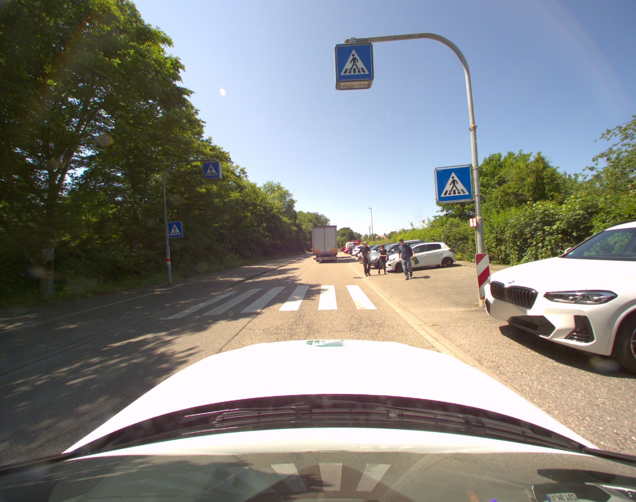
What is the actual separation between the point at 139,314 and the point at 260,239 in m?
28.9

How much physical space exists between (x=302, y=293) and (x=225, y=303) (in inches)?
96.8

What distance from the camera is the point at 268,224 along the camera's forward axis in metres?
38.2

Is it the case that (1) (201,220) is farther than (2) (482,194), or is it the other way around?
(2) (482,194)

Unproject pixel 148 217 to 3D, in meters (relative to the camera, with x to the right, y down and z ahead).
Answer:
(-9.67, -1.77, 13.23)

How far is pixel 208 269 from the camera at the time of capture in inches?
745

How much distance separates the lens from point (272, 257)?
4108 cm

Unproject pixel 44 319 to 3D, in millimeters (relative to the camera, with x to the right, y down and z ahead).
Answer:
(-7358, 1830, 6299)

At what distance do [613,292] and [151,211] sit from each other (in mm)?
16978

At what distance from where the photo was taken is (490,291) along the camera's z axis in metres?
3.84

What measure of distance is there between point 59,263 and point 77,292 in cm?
231

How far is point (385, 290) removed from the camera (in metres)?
8.44

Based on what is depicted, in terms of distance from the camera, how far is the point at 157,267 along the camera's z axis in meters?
15.0

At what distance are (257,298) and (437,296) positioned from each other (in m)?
5.46

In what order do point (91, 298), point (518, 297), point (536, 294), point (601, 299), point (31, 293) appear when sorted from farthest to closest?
1. point (31, 293)
2. point (91, 298)
3. point (518, 297)
4. point (536, 294)
5. point (601, 299)

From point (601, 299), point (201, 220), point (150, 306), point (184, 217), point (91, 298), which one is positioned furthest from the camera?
point (201, 220)

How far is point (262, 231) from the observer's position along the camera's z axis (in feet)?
124

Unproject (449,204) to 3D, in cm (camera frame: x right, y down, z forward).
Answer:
(1393, -493, 2613)

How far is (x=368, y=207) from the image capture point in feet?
144

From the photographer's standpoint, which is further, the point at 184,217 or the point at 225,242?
the point at 225,242

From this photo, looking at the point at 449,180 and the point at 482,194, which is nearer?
the point at 449,180

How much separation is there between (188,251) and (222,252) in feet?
23.0

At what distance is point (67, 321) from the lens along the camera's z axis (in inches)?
239
